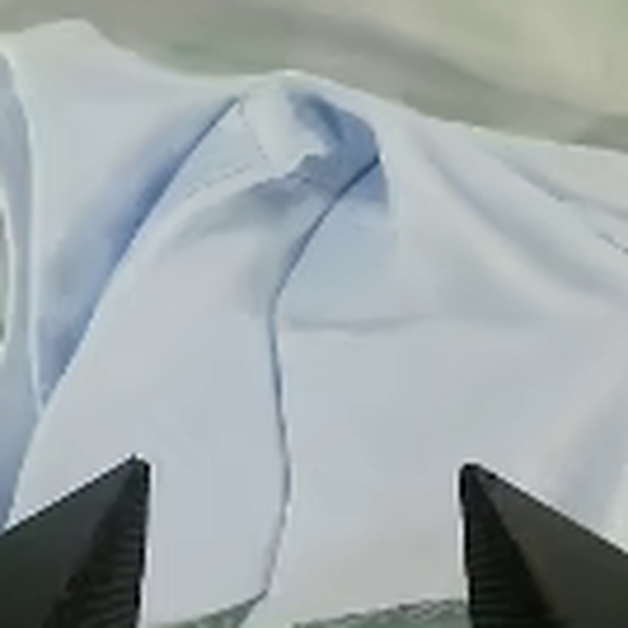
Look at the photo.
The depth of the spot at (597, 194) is 15.2 inches.
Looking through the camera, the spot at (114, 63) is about 11.1 inches away.
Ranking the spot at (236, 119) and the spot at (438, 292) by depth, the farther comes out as the spot at (438, 292).
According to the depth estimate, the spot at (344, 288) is 13.4 inches from the camera.
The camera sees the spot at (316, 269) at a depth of 13.1 inches.
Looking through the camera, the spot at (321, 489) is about 14.2 inches away.
